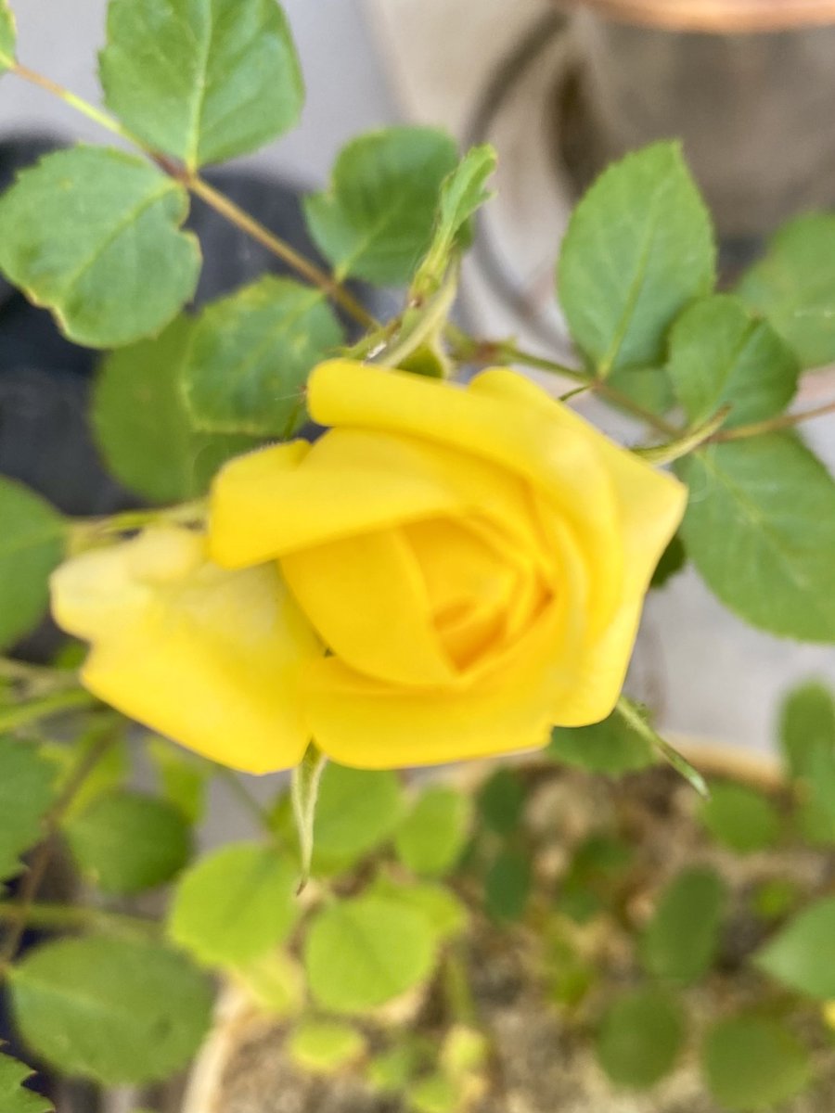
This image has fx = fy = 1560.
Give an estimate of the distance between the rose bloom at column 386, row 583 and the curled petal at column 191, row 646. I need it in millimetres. 24 millimetres
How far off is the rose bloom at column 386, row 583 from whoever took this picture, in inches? 6.0 inches
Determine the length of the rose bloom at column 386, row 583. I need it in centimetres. 6.1 centimetres
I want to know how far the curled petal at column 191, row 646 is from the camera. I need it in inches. 6.4 inches
